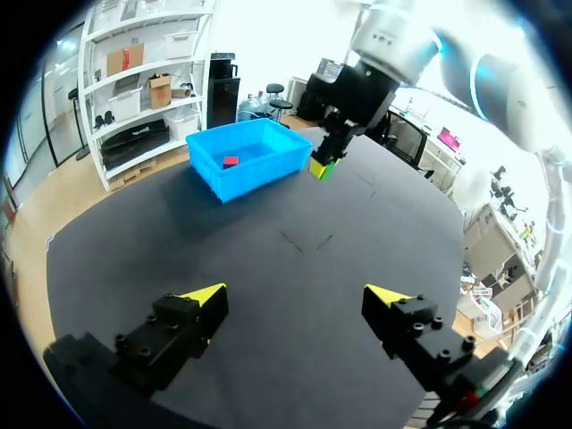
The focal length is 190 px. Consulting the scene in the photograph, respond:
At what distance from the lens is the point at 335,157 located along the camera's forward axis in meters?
0.271

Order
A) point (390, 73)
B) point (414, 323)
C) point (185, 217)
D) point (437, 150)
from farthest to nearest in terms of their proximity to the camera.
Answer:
point (437, 150)
point (185, 217)
point (390, 73)
point (414, 323)

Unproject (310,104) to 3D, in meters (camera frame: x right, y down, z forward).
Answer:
(0.249, -1.785, 2.538)

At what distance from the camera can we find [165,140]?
4.390ft

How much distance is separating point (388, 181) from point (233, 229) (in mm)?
463

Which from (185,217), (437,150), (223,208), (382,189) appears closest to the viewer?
(185,217)

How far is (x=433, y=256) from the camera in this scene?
13.60 inches

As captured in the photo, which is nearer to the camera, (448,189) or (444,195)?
(444,195)

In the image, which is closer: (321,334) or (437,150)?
(321,334)

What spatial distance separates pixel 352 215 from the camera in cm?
37.0

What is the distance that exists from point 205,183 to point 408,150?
162.6cm

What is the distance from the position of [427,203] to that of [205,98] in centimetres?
182.8

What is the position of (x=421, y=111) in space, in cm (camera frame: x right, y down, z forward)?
(191.7, -162.5, 201.6)

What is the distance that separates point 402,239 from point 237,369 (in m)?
0.385

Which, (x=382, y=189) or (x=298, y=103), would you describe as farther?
(x=298, y=103)

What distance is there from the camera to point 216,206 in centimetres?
31.0

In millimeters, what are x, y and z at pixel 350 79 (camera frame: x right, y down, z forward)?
(67, -166, 173)

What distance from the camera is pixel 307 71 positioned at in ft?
7.412

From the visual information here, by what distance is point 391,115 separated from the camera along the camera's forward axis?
4.718 feet

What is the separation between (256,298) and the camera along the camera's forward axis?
224 millimetres

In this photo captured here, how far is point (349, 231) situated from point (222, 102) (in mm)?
1935

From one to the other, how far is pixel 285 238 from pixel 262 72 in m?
2.461

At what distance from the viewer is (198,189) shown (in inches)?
12.85
